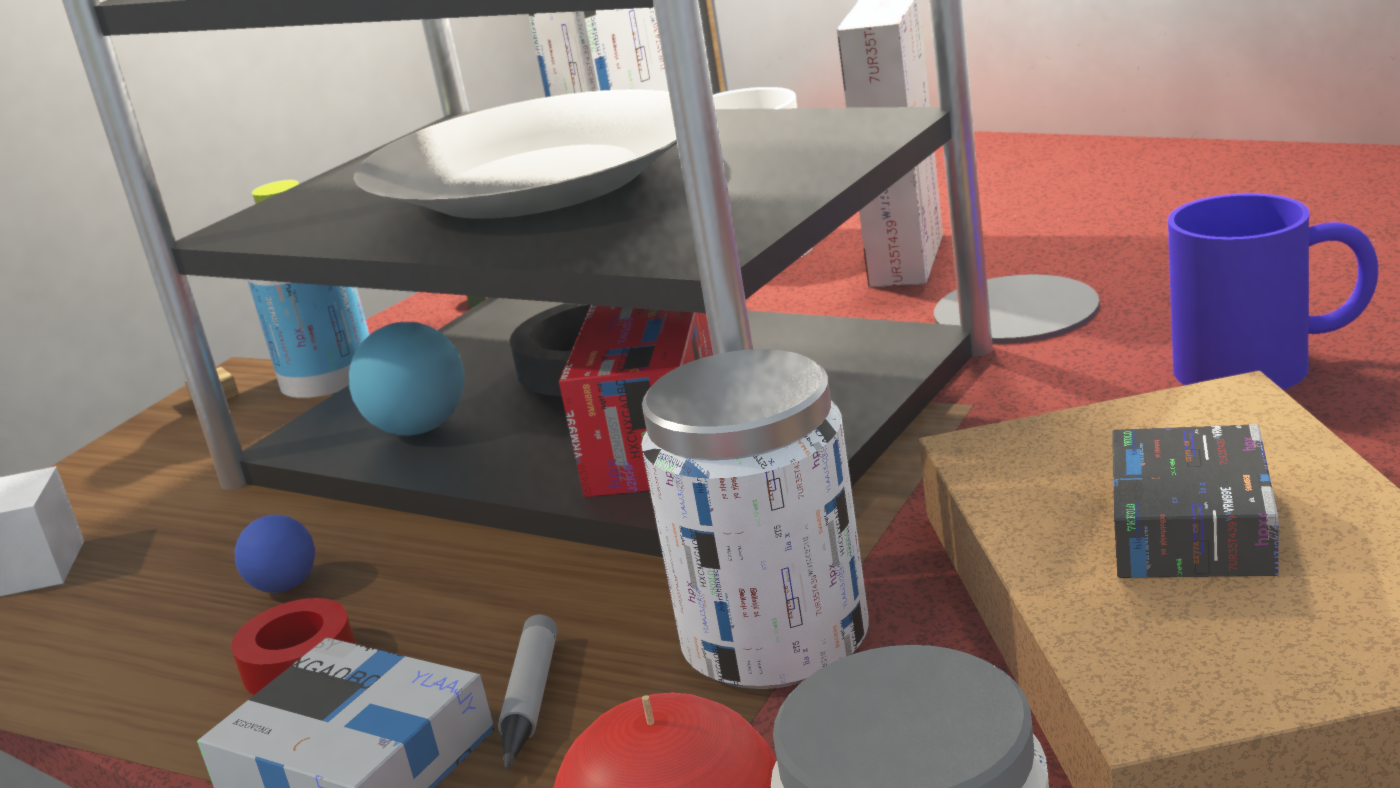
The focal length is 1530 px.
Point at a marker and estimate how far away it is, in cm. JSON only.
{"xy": [526, 685], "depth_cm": 64.8}
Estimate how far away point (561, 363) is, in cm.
91.0
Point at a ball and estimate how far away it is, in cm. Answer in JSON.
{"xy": [274, 553], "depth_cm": 76.5}
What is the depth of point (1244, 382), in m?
0.732
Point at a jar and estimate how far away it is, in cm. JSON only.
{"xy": [755, 516], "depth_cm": 60.3}
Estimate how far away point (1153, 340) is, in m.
0.895
